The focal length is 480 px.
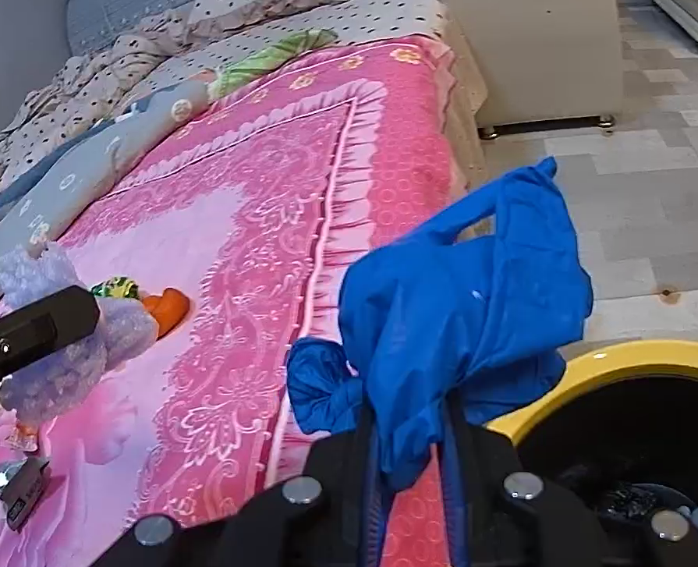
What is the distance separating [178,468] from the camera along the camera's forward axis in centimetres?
31.1

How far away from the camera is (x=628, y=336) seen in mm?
780

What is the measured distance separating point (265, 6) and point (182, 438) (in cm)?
158.6

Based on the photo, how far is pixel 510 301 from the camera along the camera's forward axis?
11.2cm

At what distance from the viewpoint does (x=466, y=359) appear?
10.5cm

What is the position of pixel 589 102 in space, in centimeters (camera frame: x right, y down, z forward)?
(66.1, -51.0, 114.9)

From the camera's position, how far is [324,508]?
76mm

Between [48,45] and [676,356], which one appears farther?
[48,45]

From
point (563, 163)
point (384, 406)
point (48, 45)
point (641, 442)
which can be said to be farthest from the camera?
point (48, 45)

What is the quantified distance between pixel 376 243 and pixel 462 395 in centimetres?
30.9

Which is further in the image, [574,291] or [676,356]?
[676,356]

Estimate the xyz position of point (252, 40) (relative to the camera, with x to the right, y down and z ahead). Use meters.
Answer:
(-0.332, -0.779, 1.395)

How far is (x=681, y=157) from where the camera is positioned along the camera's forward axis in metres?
1.018

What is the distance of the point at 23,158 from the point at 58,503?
135.0 centimetres

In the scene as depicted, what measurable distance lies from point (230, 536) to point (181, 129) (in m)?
0.917

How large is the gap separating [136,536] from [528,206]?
0.400 ft

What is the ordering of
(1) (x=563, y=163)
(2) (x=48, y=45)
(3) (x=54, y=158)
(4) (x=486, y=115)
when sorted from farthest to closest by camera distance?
(2) (x=48, y=45), (4) (x=486, y=115), (1) (x=563, y=163), (3) (x=54, y=158)

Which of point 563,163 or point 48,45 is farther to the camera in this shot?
point 48,45

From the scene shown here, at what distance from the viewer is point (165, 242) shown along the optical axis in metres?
0.562

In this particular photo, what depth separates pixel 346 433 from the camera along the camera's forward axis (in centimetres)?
9.7

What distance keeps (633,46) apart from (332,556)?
2.034m

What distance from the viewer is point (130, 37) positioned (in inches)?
63.04

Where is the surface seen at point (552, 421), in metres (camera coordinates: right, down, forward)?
(0.153, 0.106, 0.331)
